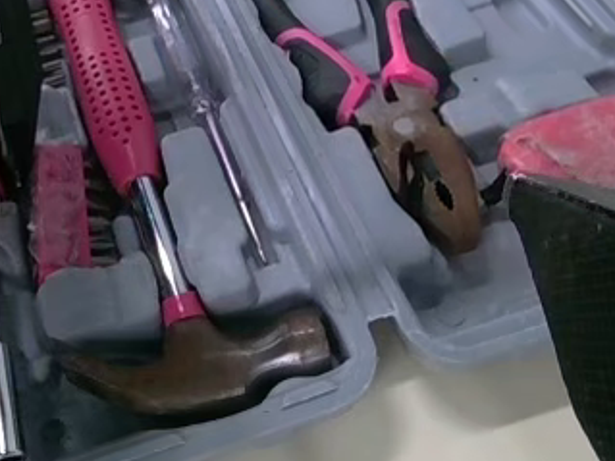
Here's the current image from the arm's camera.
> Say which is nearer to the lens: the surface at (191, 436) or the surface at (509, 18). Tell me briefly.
Going with the surface at (191, 436).
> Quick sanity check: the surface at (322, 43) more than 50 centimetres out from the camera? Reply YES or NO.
NO
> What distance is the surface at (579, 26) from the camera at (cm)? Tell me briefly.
Roughly 27.7 centimetres.
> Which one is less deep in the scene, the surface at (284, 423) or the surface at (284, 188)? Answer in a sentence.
The surface at (284, 423) is closer to the camera.
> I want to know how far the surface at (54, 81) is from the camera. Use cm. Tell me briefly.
About 26.2 centimetres.
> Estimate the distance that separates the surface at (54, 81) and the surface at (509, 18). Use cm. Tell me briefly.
Approximately 16.9 centimetres.
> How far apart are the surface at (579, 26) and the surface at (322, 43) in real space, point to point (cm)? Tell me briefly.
9.1 centimetres
